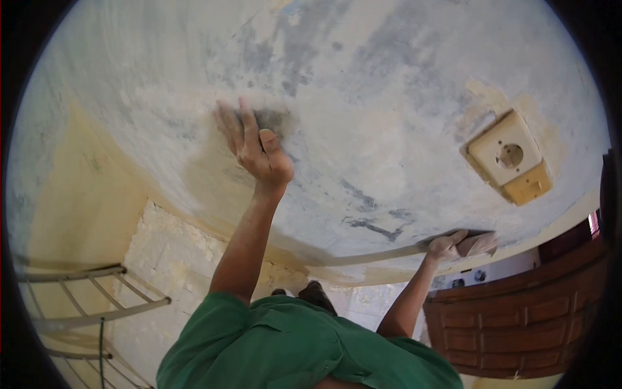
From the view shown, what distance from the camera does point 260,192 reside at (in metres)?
0.301

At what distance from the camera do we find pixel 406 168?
0.235 metres

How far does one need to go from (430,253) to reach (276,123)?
38.8cm

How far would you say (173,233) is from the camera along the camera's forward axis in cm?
131.5

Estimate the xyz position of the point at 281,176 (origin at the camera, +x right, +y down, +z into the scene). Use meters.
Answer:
(-0.043, -0.032, 0.280)

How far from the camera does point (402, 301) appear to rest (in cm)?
37.7

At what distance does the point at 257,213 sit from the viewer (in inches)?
12.03

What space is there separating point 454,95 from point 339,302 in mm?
1555

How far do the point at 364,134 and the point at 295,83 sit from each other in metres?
0.095

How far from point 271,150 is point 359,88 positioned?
0.427ft

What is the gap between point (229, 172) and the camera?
39.8 cm

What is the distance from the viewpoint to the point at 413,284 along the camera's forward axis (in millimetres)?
377

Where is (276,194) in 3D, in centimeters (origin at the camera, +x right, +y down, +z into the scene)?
(-5.6, -0.7, 30.5)

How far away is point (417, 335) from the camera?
147.7 centimetres

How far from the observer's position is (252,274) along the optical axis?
0.330 m

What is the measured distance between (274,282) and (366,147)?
1369 millimetres

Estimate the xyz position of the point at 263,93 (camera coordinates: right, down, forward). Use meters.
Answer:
(-0.056, -0.122, 0.203)

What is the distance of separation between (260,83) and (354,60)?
0.107 meters
